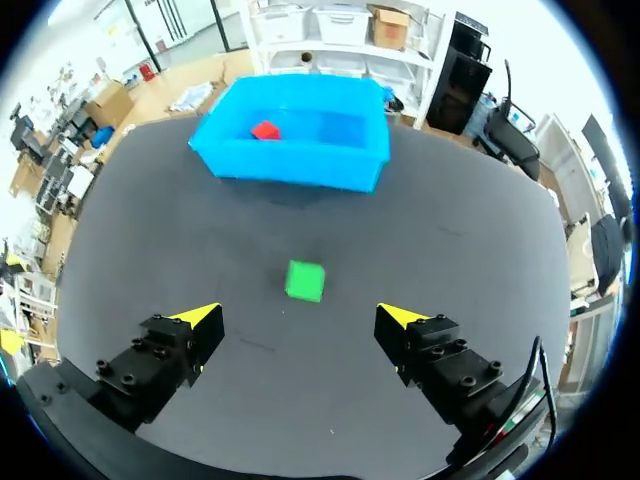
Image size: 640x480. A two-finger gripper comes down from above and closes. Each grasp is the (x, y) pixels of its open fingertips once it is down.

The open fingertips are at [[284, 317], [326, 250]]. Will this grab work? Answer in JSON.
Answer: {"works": true}

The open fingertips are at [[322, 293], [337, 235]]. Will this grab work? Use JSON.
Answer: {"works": false, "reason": "finger_hits_object"}

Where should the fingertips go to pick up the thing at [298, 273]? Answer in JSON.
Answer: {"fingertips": [[280, 277], [334, 289]]}

